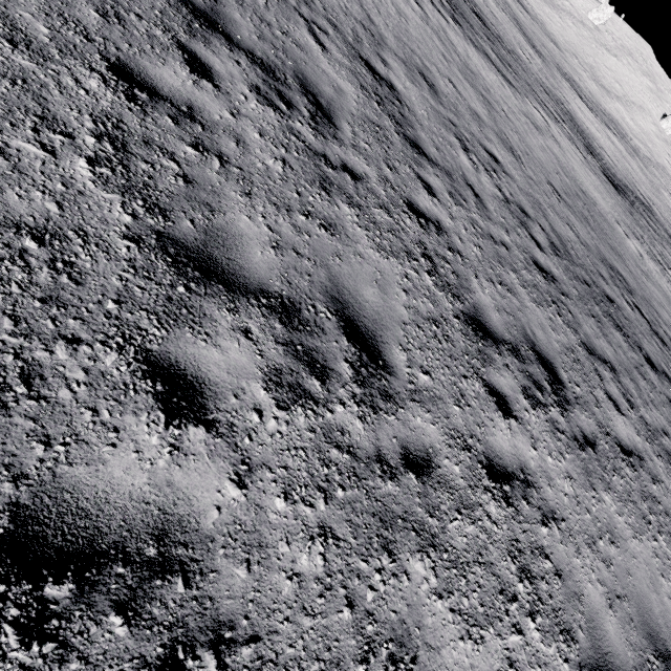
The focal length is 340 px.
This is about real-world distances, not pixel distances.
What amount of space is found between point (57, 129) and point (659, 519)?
9.72 meters

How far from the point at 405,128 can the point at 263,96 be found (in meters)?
3.54

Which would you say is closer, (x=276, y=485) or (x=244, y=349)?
(x=276, y=485)

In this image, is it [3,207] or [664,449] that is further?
[664,449]

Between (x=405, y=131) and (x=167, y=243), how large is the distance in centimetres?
601

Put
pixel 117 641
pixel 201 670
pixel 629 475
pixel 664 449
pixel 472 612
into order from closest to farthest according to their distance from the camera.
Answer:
pixel 117 641
pixel 201 670
pixel 472 612
pixel 629 475
pixel 664 449

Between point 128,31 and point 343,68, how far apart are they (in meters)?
4.18

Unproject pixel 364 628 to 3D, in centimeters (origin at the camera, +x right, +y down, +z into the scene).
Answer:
(21, 213, 244)

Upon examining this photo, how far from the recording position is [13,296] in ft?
6.86

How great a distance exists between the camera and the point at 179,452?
2.24 meters

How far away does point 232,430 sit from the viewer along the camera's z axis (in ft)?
8.20

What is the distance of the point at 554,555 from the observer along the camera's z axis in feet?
12.8

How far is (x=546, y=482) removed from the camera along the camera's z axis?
14.5ft

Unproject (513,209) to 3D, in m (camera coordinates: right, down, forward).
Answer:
(4.59, -3.27, 8.67)

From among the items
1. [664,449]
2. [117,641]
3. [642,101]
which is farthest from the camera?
[642,101]

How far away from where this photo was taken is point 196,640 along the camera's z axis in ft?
6.24

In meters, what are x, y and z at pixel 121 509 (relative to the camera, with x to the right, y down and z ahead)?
(-1.25, 1.01, 1.96)

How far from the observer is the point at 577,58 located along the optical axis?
172 ft

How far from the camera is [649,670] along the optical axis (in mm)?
3971

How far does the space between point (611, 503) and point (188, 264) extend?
6.72m

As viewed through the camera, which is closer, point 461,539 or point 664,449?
point 461,539

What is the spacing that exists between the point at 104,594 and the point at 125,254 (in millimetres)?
2204

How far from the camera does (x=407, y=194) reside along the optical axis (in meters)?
5.75
